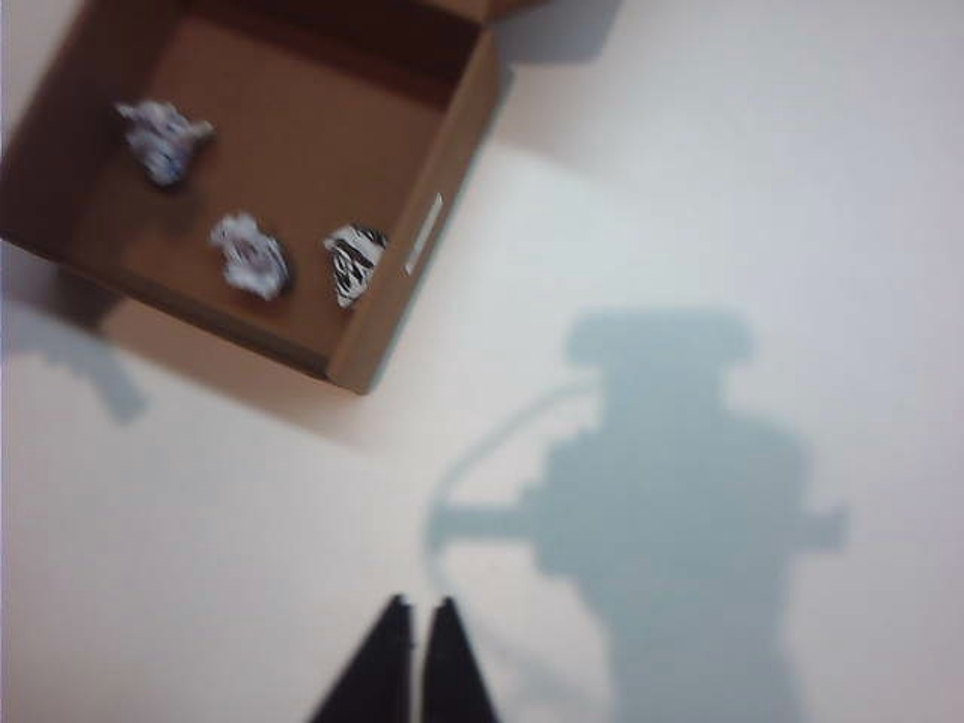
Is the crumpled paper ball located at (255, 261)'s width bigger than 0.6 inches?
Yes.
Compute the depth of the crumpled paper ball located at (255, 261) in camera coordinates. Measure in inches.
14 inches.
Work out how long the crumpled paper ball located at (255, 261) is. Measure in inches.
2 inches.
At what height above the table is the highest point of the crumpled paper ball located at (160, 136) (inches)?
1 inch.
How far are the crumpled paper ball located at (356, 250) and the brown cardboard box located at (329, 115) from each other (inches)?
4 inches.
